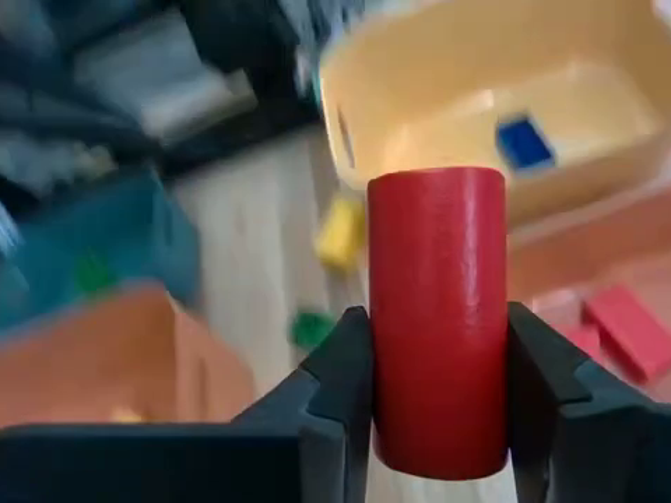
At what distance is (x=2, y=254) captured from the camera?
1.678ft

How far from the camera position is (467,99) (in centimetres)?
45.0

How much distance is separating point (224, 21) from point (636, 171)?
0.381 m

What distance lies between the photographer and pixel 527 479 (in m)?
0.065

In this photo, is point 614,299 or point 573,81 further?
point 573,81

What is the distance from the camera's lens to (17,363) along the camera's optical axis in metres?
0.407

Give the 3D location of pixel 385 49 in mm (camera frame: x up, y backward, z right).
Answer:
(183, -408, 45)

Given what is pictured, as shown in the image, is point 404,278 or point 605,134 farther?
point 605,134

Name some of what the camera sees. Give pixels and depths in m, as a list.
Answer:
- red block (438,317): 0.082 m
- yellow bin (531,97): 0.429 m

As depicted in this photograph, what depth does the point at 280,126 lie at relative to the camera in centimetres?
54.2

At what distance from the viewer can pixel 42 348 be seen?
1.301ft

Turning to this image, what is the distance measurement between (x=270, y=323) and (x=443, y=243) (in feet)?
1.193

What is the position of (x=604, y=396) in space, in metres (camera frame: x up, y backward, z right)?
(-0.021, -0.062, 0.039)

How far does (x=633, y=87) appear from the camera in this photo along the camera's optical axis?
1.258 ft

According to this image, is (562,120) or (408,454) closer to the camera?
(408,454)

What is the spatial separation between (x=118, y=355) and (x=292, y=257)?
0.592 feet

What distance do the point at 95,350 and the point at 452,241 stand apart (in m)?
0.411

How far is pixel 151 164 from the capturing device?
0.558 meters
